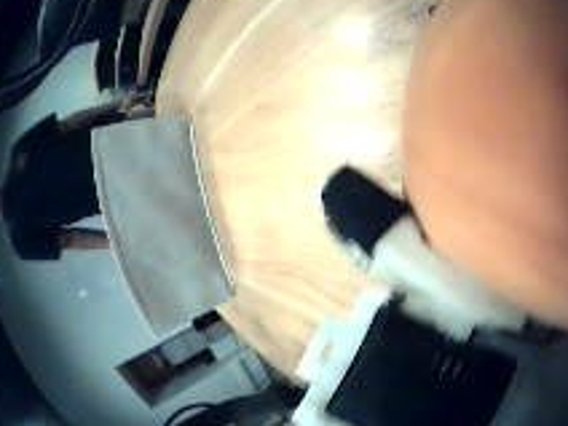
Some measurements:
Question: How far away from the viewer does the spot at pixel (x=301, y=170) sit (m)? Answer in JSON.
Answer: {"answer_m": 0.136}

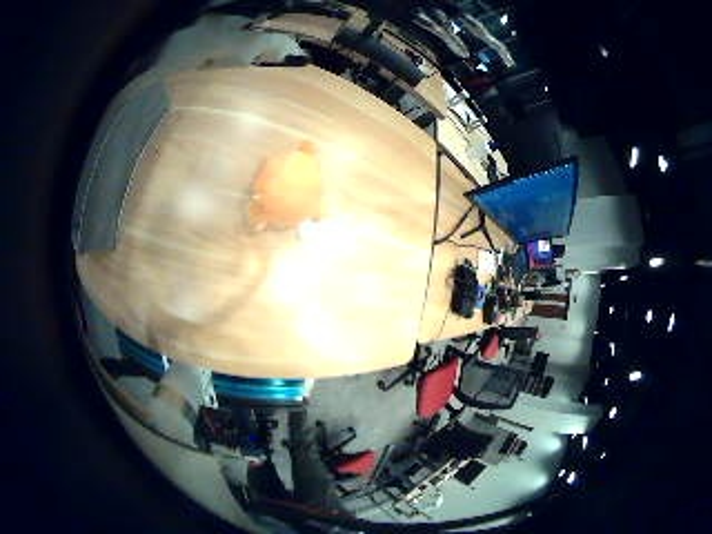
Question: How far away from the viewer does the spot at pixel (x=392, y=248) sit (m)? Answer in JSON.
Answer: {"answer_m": 0.397}

